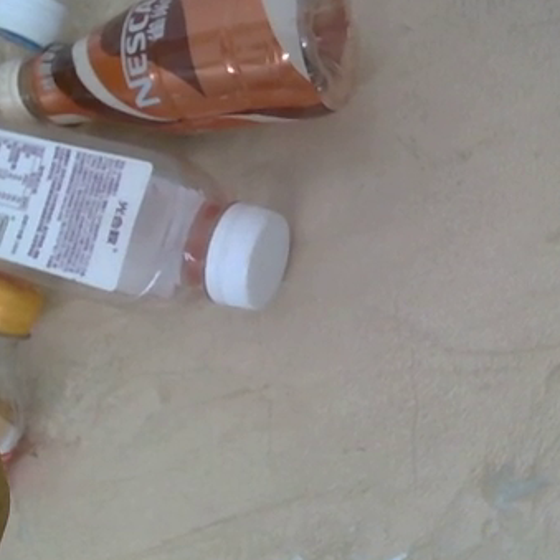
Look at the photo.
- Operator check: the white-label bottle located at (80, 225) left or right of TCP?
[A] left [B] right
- A
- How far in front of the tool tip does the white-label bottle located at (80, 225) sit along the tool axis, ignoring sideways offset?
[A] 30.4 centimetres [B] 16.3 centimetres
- B
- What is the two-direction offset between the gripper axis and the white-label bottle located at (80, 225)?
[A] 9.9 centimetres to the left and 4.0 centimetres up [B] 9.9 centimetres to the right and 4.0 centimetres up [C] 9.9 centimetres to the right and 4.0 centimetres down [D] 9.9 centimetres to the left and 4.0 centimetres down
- D
